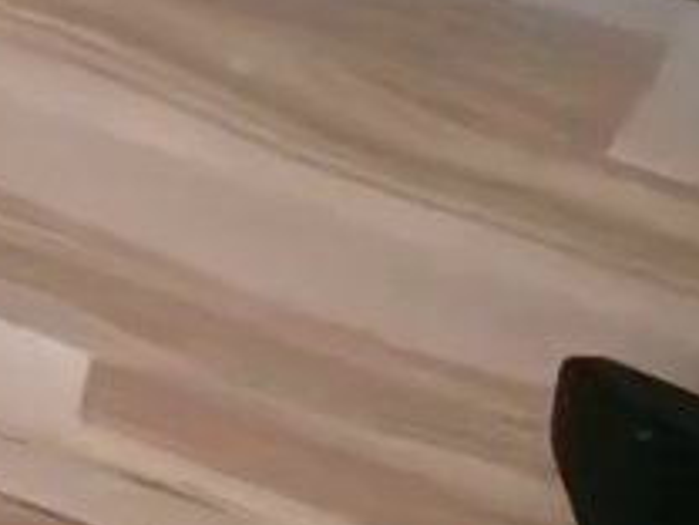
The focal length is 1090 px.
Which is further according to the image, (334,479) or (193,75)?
(334,479)

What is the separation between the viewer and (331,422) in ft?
1.215

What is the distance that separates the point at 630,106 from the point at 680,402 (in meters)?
0.200

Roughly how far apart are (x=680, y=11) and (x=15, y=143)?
0.183 m

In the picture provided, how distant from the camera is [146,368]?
0.366 metres

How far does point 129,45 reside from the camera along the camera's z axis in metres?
0.291

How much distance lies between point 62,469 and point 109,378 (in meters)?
0.058

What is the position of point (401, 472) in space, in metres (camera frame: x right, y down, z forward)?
(0.015, 0.071, 0.381)

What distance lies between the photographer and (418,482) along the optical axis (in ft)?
1.252

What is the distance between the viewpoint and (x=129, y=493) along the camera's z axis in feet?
1.336

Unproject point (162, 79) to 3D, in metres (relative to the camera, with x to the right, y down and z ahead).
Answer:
(-0.052, -0.051, 0.297)

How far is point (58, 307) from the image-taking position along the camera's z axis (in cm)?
35.4

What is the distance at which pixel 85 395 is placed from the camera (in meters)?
0.379

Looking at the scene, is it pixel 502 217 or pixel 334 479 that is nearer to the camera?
pixel 502 217

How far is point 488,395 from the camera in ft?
1.160

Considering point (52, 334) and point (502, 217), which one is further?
point (52, 334)

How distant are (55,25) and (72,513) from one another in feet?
0.695

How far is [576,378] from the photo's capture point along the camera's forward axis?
0.110 meters

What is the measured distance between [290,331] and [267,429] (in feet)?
0.151

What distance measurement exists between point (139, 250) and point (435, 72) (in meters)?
0.109

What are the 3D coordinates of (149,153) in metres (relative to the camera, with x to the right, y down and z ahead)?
(-0.059, -0.032, 0.312)
